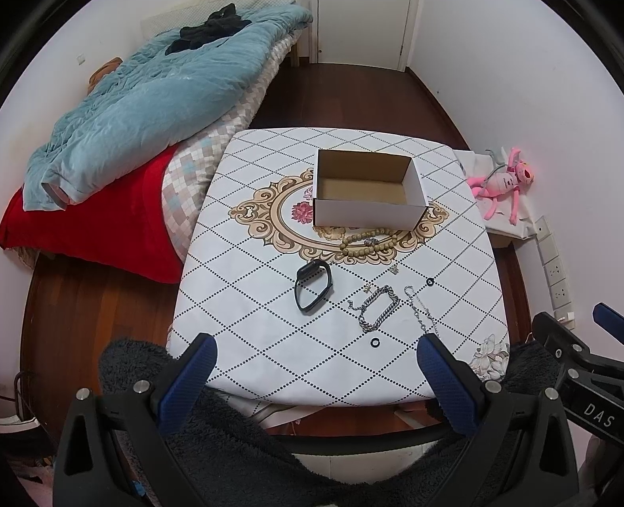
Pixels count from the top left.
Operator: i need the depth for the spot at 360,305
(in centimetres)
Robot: 34.3
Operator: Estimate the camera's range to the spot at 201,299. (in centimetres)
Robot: 34.6
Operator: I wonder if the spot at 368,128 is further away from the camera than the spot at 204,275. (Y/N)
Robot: Y
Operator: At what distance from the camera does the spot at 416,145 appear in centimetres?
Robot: 51.8
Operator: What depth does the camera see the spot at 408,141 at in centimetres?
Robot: 52.3
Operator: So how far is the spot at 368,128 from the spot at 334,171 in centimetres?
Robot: 104.1
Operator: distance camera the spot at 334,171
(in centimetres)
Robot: 43.8
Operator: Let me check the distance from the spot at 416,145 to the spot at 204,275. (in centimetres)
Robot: 54.8
